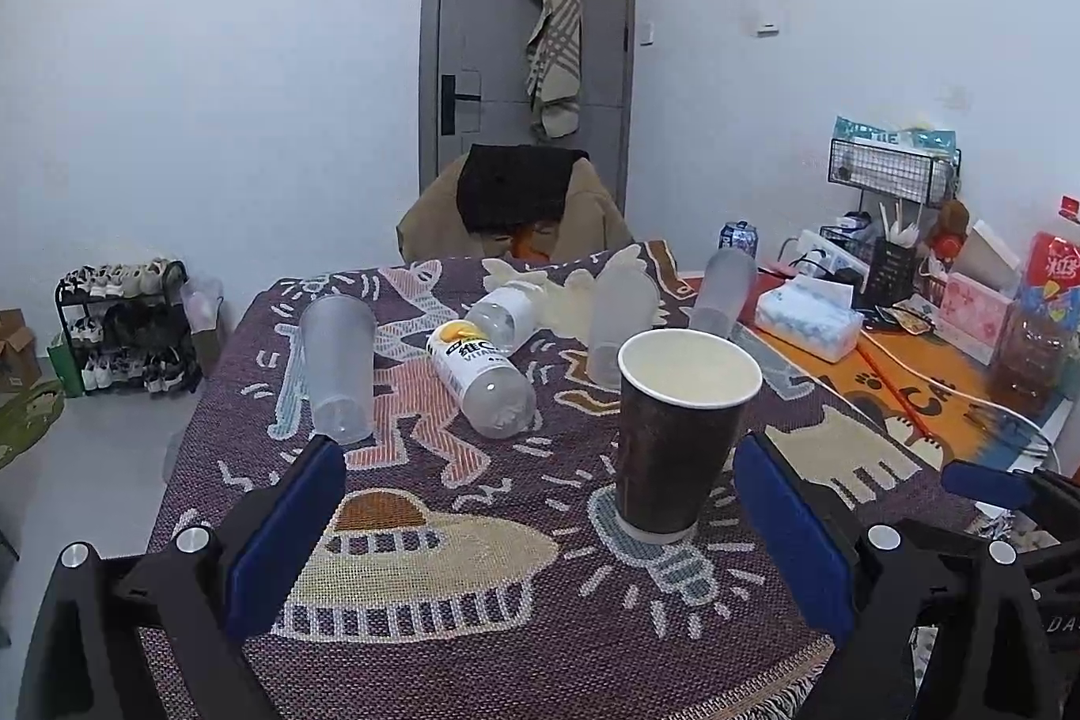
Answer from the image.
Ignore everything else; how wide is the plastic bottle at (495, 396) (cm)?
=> around 5.6 centimeters
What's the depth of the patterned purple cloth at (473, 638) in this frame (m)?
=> around 0.232 meters
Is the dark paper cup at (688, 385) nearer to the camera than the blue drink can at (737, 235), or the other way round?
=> the dark paper cup
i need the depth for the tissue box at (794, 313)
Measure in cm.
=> around 58.7 centimeters
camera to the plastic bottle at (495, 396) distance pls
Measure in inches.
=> around 15.7 inches
